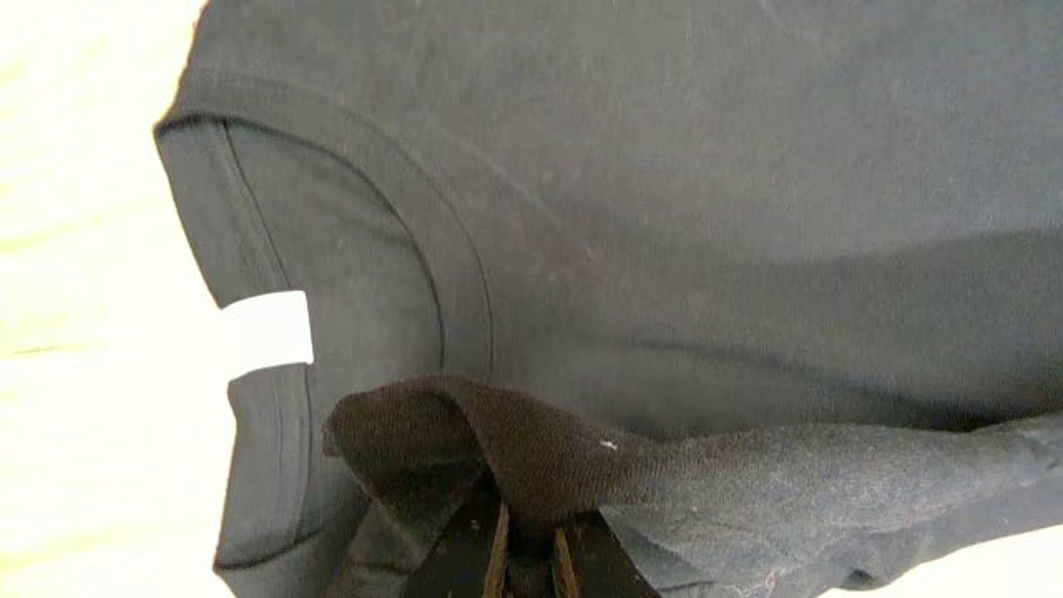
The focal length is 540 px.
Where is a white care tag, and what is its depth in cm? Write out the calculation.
Location: (268, 339)
Endpoints: (223, 341), (309, 326)
Size in the image = sqrt((309 - 223)^2 + (341 - 326)^2) = 87 px
Physical size: about 3.4 cm
Distance from the camera = focal length * physical size / size in the image = 540 * 3.4 / 87 = 21.1 cm
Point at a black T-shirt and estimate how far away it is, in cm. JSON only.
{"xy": [685, 215], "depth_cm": 22.0}
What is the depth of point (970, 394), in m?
0.214
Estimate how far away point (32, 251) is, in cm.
20.9
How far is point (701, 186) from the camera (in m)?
0.221
